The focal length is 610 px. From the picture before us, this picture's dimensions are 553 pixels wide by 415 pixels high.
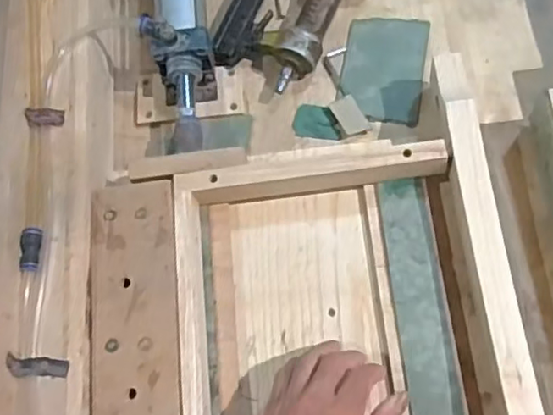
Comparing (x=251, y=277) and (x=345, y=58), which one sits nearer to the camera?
(x=251, y=277)

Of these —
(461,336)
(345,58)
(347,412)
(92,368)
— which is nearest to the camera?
(347,412)

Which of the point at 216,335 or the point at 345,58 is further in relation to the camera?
the point at 345,58

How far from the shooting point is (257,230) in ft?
2.089

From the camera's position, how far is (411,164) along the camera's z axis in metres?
0.593

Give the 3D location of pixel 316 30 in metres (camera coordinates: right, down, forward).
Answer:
(0.046, -0.201, 0.684)

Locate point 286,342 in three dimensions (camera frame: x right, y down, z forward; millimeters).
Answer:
(11, 132, 597)

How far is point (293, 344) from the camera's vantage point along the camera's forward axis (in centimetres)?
59.7

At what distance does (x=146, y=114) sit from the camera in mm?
698

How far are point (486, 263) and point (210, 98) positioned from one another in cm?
34.9

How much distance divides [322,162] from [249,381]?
0.742 ft

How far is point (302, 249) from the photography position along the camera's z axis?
2.050ft

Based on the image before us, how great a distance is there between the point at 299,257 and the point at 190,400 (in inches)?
6.92

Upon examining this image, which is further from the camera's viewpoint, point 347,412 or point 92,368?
point 92,368

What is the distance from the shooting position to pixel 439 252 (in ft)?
2.075

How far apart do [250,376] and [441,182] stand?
283 mm

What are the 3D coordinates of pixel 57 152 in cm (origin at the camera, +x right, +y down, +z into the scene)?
(-21.4, -5.4, 60.0)

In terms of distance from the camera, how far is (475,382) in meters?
0.584

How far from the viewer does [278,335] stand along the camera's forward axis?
23.64 inches

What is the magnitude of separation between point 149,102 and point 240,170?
0.564 feet

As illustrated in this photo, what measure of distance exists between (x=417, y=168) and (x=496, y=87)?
0.174m

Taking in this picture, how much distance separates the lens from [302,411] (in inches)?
19.03

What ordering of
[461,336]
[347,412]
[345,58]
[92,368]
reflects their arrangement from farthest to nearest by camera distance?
1. [345,58]
2. [461,336]
3. [92,368]
4. [347,412]
